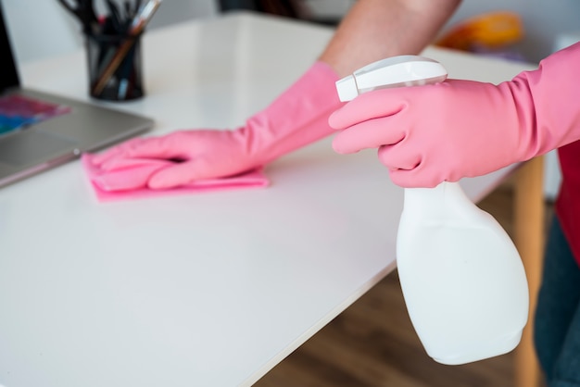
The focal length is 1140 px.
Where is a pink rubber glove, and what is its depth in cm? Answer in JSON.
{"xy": [234, 143], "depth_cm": 128.4}
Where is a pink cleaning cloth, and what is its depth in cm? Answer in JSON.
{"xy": [142, 172], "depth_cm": 126.3}
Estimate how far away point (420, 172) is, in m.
1.02
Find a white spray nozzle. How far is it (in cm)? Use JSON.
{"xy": [391, 75], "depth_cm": 100.6}
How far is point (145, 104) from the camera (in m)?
1.55
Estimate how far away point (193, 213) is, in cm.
122.9
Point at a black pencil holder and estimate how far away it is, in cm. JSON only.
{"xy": [115, 67], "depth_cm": 154.6}
